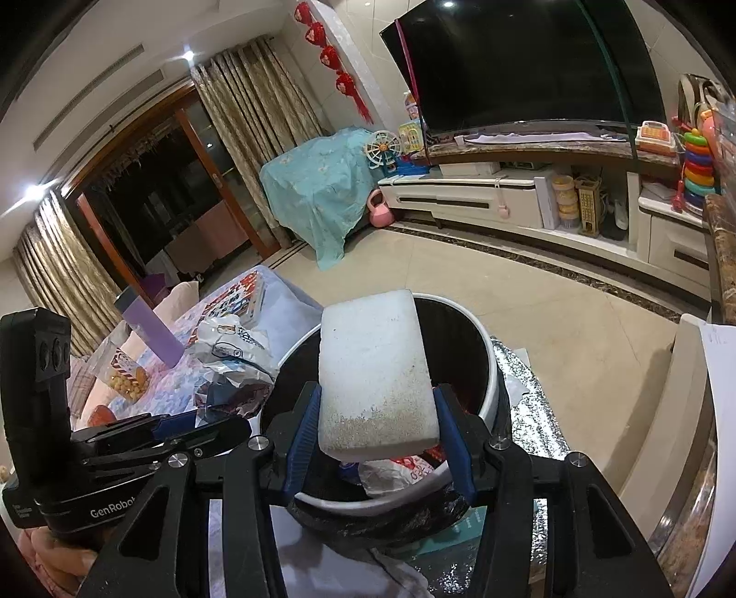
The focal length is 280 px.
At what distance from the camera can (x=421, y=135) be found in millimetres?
1355

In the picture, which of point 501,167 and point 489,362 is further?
point 501,167

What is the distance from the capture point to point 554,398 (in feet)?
1.948

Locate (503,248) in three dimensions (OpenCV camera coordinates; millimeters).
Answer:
(578, -302, 1151)

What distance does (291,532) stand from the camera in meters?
0.161

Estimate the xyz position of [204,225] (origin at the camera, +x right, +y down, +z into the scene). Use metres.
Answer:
(-2.270, -1.208, 3.172)

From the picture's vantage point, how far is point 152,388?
18.49 inches

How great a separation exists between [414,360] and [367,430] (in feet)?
0.111

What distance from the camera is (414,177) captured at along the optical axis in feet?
4.889

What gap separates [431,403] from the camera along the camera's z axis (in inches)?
4.03

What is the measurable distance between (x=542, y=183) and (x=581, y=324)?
0.521 m

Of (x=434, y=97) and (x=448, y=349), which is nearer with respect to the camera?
(x=448, y=349)

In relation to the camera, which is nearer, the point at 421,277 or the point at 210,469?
the point at 210,469

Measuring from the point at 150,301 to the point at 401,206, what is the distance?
8.556 ft

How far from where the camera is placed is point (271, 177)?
6.759ft

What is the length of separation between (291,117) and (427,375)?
294.2cm

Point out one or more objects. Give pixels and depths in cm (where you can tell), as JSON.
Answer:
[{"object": "snack bag", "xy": [122, 373]}, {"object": "white foam block", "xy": [375, 368], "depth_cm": 11.4}, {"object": "purple bottle", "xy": [147, 327], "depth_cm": 44.1}]

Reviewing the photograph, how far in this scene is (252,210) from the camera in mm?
2558
